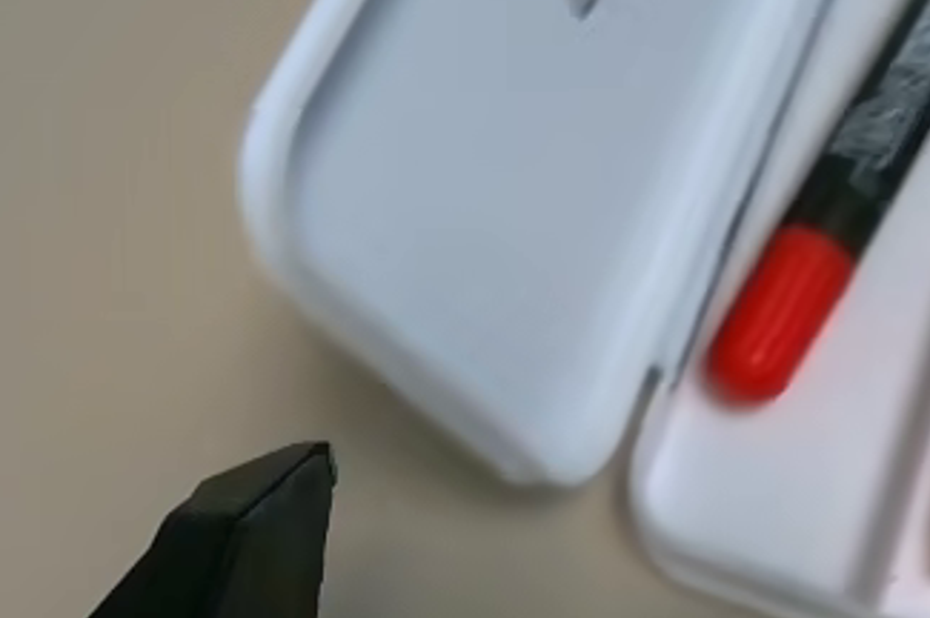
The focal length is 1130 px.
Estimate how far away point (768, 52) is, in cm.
22.6
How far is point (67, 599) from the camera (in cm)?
19.8
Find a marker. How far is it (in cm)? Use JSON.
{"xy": [819, 241], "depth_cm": 20.6}
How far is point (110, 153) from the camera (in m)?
0.23
